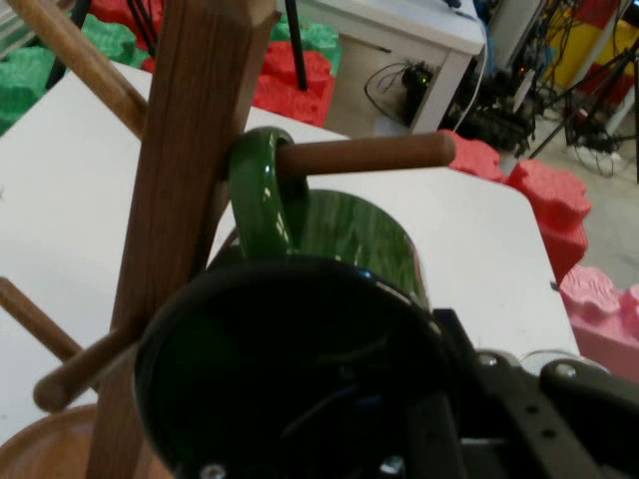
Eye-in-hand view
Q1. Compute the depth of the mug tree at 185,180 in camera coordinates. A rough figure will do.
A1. 174 millimetres

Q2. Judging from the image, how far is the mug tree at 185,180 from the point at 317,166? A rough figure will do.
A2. 39 millimetres

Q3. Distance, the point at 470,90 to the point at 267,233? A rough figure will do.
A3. 2048 millimetres

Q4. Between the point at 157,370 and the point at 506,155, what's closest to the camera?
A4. the point at 157,370

